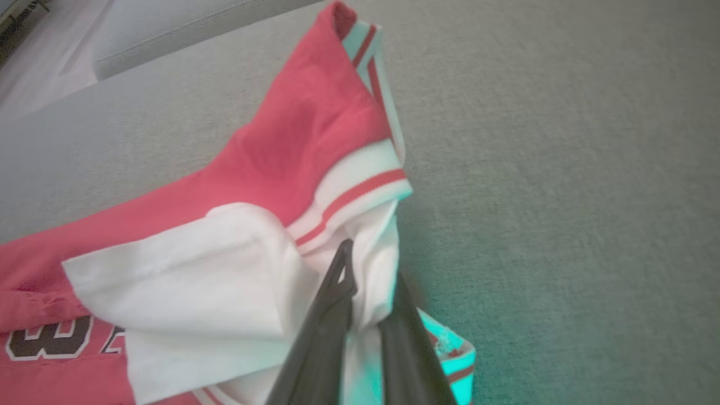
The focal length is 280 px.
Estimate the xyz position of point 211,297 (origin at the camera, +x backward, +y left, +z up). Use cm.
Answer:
(-10.9, 5.9, -2.9)

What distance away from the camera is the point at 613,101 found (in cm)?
15.9

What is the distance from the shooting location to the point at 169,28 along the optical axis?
440 millimetres

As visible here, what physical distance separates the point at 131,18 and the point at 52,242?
491mm

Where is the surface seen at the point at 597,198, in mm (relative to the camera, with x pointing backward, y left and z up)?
(-139, -122, 14)

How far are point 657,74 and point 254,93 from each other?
279 millimetres

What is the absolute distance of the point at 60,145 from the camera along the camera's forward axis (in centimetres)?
26.3

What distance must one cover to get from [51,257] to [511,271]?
11.22 inches

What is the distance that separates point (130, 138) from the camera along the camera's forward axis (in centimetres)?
23.4

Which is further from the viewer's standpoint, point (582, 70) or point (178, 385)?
point (582, 70)

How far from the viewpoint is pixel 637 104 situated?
156 mm

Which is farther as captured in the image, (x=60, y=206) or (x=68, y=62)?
(x=68, y=62)

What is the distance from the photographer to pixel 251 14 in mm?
428

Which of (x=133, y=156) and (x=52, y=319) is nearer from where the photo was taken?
(x=52, y=319)

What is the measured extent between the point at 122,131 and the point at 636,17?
427mm

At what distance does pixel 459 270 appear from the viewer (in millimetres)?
137

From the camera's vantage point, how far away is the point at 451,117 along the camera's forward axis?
17.4 centimetres
